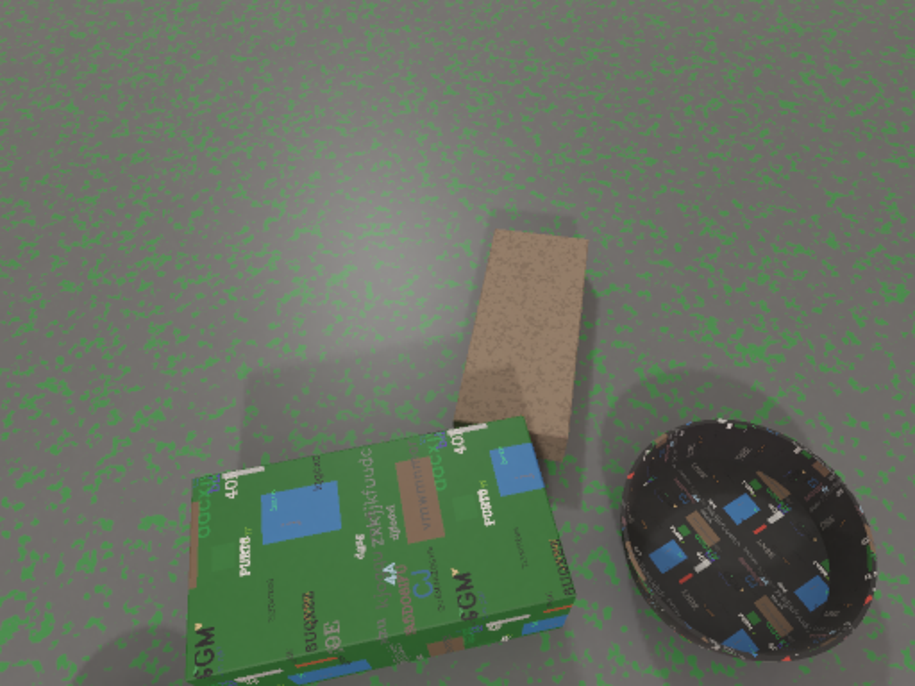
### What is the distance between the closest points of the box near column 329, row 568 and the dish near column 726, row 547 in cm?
around 3 cm

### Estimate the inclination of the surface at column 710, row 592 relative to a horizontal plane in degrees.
around 0°

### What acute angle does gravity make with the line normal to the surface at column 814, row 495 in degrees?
around 77°

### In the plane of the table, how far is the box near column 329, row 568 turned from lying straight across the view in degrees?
around 11°

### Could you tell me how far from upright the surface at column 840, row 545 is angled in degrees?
around 13°

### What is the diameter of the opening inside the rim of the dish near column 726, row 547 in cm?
around 11 cm

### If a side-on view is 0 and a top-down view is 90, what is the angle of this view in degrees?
around 55°

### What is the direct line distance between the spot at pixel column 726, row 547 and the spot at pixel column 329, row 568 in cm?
around 20 cm

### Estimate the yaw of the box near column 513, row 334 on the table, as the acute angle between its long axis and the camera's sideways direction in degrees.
around 79°

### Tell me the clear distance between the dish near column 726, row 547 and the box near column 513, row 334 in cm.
around 4 cm

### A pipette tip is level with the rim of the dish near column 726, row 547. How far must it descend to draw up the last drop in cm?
around 3 cm

